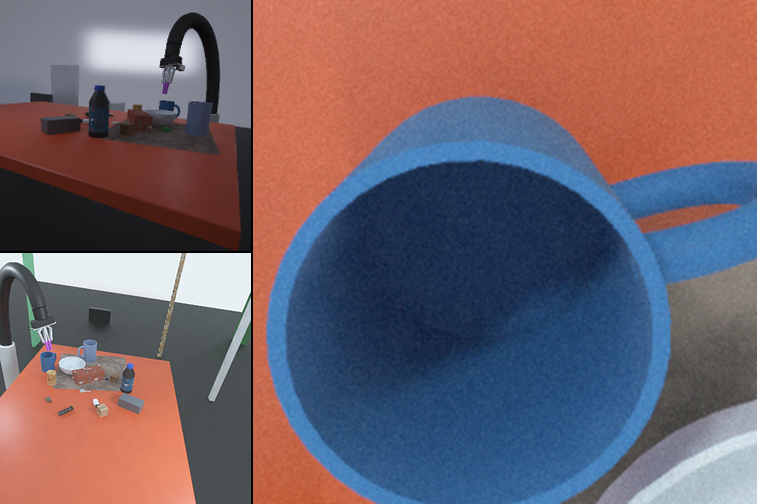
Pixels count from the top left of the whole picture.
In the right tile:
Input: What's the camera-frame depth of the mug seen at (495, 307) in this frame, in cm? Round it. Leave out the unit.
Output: 23
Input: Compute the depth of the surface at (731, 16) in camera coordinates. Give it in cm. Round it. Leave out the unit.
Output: 21
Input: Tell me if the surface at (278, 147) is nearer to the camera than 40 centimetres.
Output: yes
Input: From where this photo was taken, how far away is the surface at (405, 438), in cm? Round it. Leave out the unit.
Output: 17
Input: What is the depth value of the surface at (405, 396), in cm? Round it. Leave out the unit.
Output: 18
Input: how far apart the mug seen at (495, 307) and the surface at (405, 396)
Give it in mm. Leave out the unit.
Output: 50
